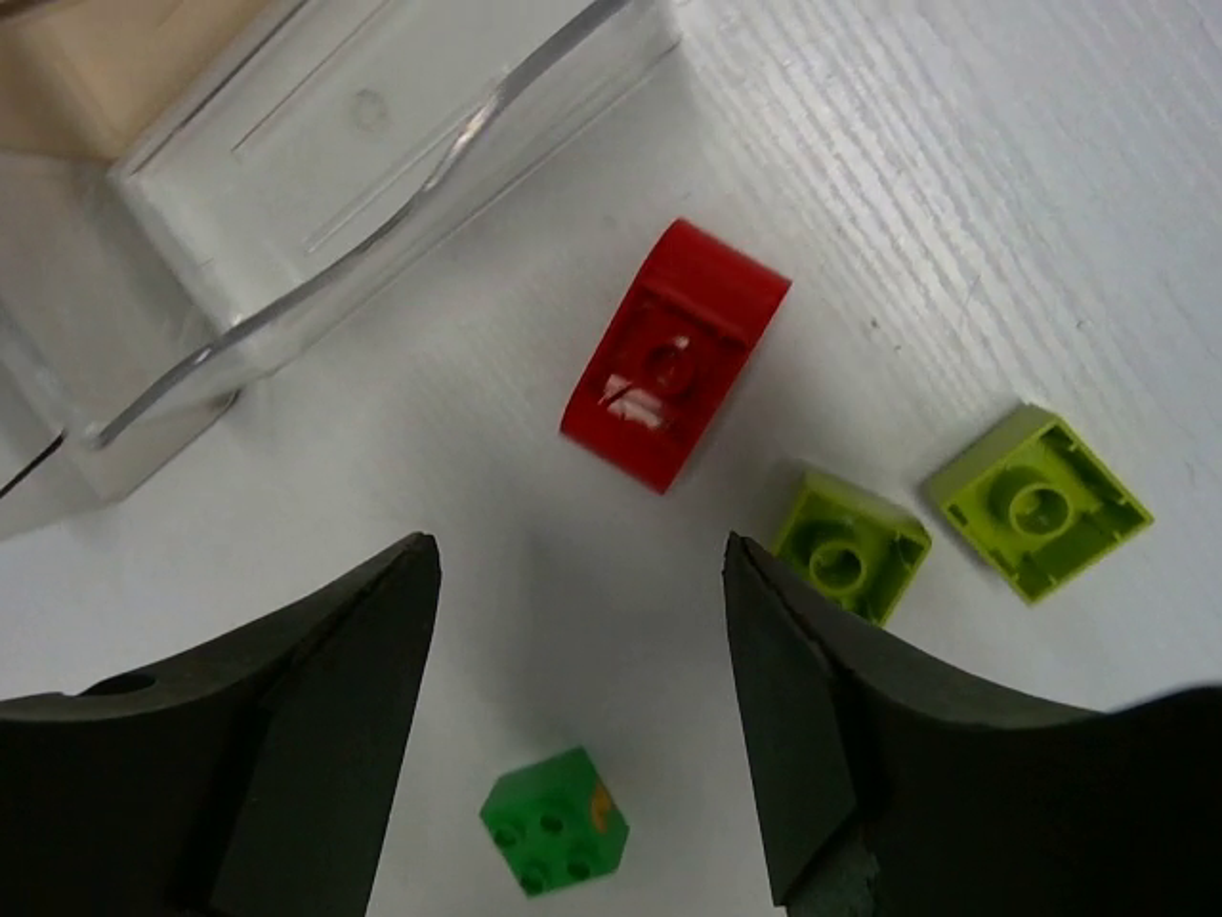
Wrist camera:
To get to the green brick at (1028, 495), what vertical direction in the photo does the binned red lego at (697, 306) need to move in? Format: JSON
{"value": "down"}

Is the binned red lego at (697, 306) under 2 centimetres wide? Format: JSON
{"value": false}

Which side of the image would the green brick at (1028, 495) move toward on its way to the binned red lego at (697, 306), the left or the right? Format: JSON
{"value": "left"}

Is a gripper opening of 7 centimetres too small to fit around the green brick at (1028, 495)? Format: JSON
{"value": false}

